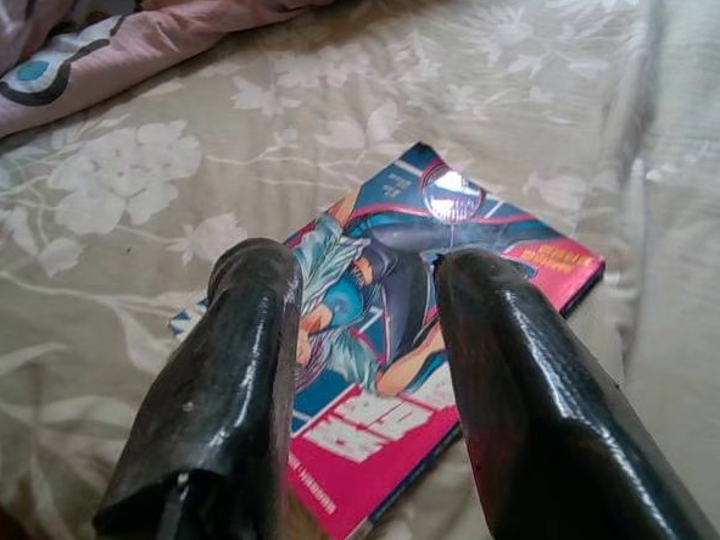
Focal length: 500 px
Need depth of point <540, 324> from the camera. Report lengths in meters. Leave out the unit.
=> 0.066
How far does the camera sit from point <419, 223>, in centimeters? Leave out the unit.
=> 31.5
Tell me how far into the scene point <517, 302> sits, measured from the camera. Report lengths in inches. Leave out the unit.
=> 2.8
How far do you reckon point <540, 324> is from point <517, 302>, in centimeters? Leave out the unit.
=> 0.6
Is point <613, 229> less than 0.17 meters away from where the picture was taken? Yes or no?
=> No.
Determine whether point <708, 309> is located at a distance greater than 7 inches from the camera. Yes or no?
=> Yes.
